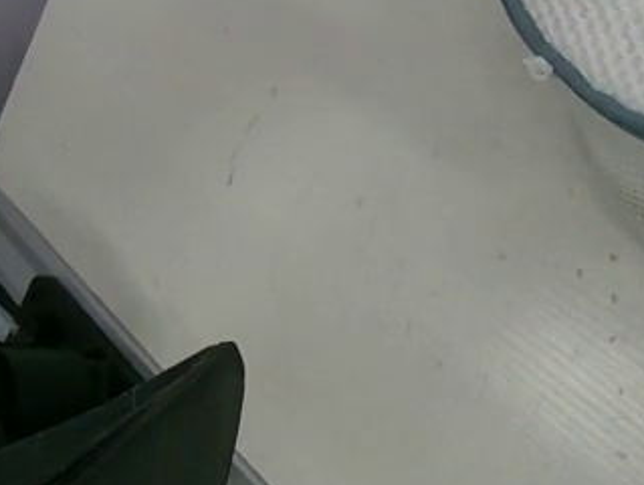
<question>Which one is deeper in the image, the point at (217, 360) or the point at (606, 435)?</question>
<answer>the point at (606, 435)</answer>
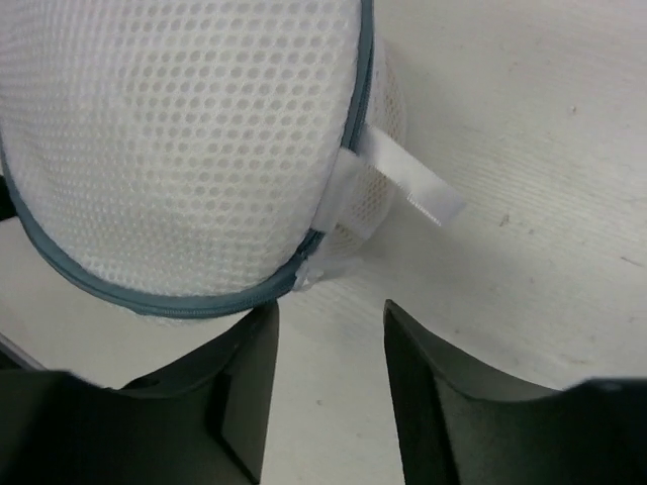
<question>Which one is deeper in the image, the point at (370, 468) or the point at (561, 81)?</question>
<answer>the point at (370, 468)</answer>
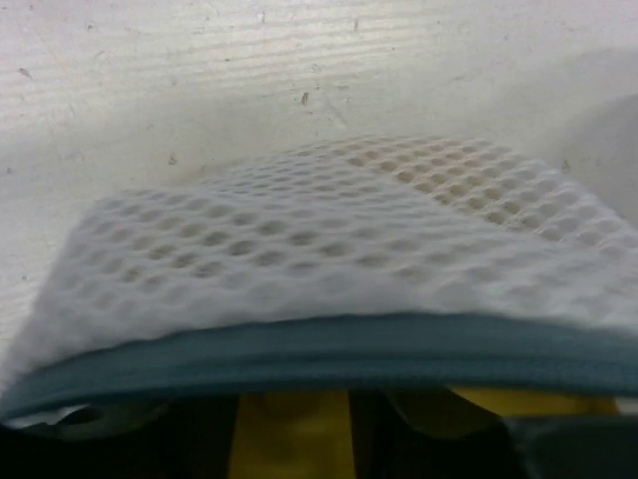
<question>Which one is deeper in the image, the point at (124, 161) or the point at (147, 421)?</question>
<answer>the point at (124, 161)</answer>
